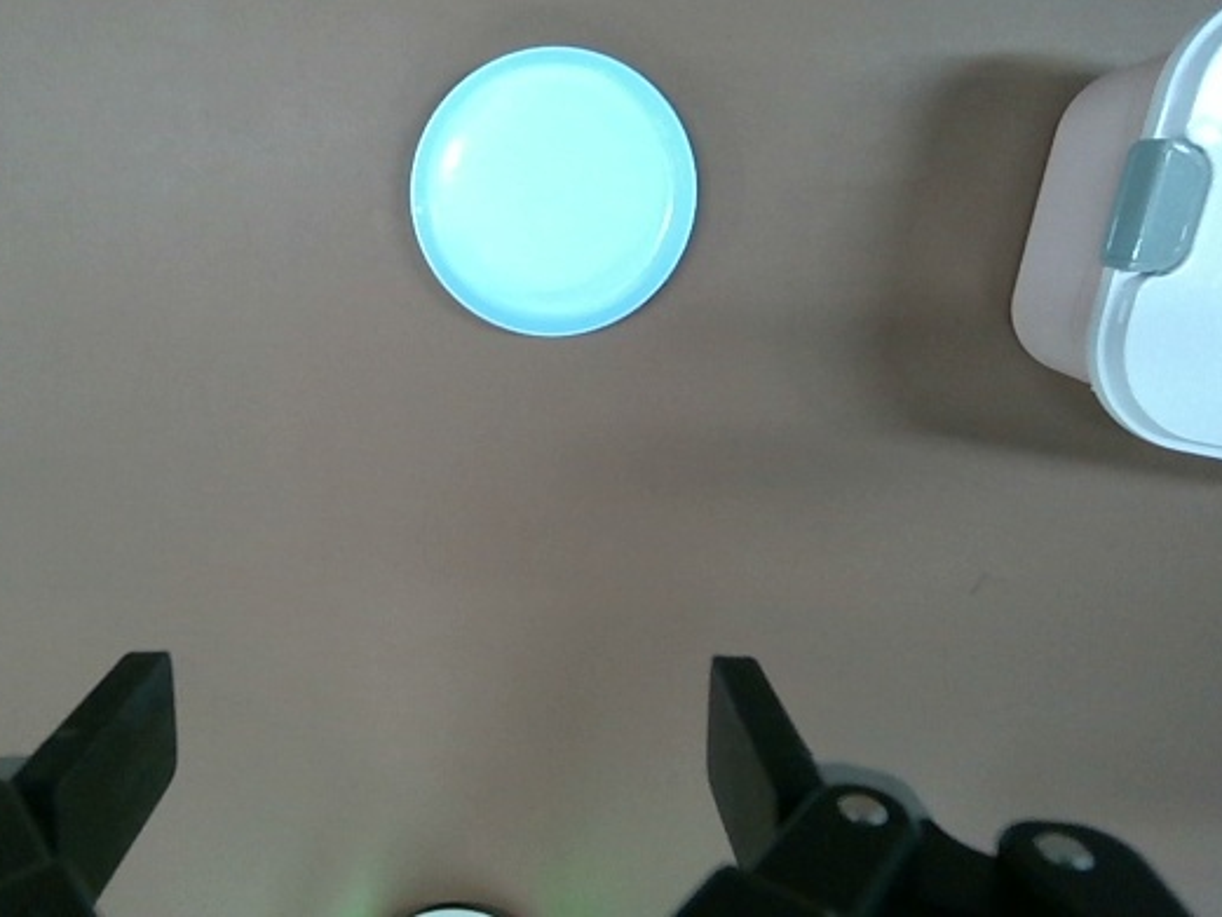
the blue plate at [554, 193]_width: 0.188 m
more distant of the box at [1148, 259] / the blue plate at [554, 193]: the blue plate
